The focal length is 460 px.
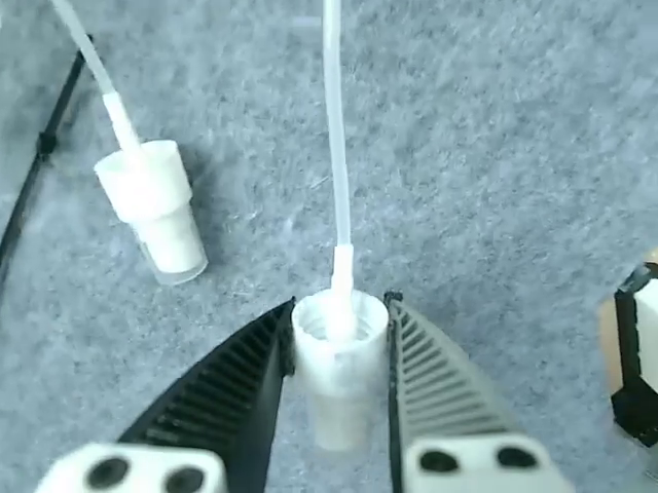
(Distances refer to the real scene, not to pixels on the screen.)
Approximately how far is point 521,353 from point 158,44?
16.9cm

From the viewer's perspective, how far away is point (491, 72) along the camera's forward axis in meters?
0.140

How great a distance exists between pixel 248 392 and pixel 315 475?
131 mm

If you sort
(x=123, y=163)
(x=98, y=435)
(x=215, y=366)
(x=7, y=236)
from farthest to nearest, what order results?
(x=98, y=435)
(x=7, y=236)
(x=123, y=163)
(x=215, y=366)

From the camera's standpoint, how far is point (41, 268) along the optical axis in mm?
158

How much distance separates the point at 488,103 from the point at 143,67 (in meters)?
0.104

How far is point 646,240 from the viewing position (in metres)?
0.168

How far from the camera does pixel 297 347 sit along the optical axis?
0.119 metres

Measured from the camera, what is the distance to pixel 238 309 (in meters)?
0.169

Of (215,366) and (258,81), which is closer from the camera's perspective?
(215,366)

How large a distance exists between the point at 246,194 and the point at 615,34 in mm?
122

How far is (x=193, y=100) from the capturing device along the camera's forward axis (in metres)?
0.139

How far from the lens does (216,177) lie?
0.149 m

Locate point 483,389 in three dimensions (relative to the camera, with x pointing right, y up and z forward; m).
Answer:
(0.030, -0.028, 0.092)

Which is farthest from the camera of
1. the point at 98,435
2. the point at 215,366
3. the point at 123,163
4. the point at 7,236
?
the point at 98,435

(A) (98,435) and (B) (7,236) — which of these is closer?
(B) (7,236)

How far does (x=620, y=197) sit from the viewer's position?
0.160 metres

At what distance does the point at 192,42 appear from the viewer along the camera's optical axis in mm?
133

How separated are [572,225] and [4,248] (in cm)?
19.3

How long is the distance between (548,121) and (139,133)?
128 millimetres

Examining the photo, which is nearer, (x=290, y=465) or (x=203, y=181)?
(x=203, y=181)

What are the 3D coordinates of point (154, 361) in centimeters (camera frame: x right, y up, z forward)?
(-6.6, -4.3, 17.7)

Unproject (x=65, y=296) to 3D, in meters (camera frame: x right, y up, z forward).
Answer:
(-0.093, -0.017, 0.163)
